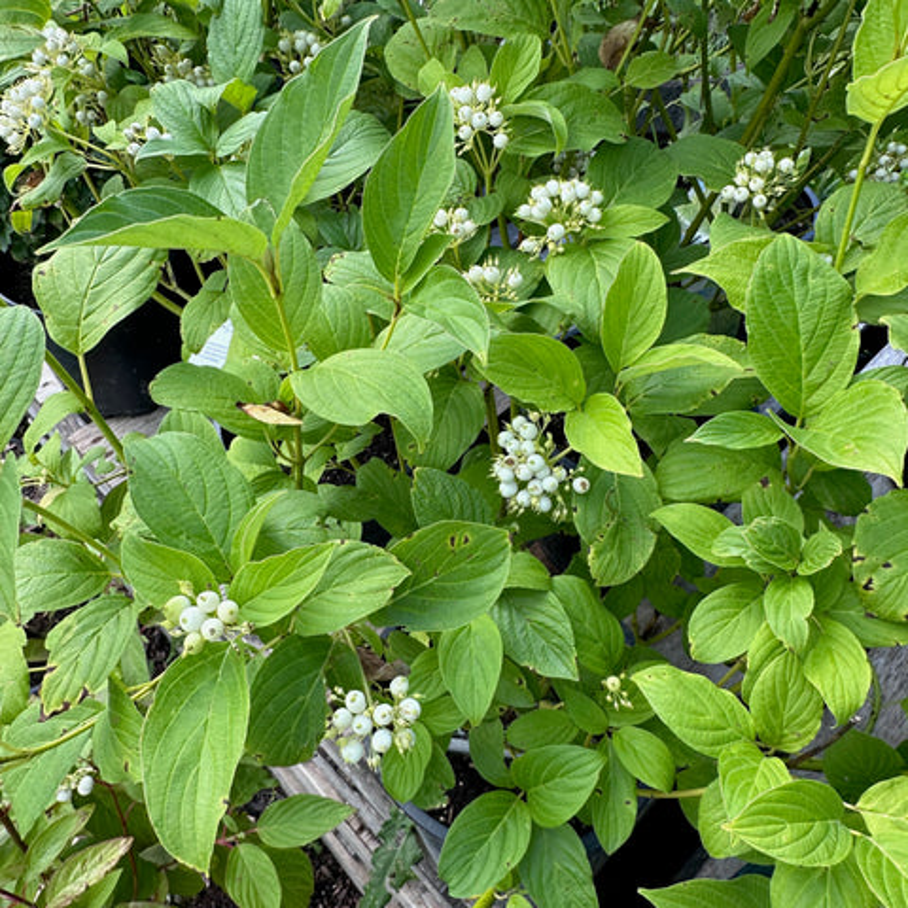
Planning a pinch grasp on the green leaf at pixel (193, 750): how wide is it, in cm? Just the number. 4.3
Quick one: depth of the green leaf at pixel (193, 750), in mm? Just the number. 492
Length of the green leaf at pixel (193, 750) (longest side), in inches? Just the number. 3.7
